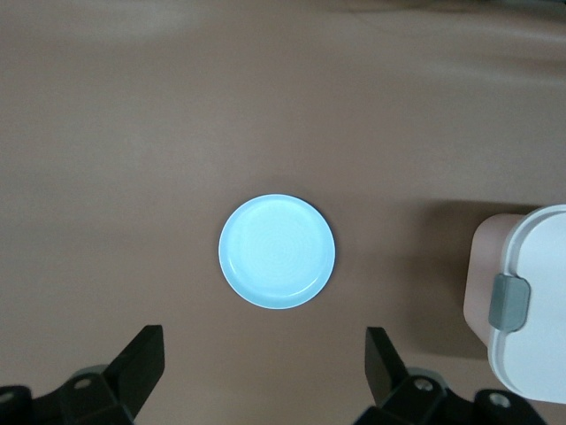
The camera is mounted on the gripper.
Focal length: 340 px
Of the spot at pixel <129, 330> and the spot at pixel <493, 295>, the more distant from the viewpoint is the spot at pixel <129, 330>.
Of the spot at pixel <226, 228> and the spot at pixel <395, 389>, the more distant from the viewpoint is the spot at pixel <226, 228>.
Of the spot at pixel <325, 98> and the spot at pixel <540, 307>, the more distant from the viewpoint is the spot at pixel <325, 98>.
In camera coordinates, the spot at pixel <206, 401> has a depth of 60.3 centimeters.
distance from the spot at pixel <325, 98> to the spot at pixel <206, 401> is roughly 55.4 centimeters
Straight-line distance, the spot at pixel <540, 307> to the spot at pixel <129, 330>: 61.3 centimeters.
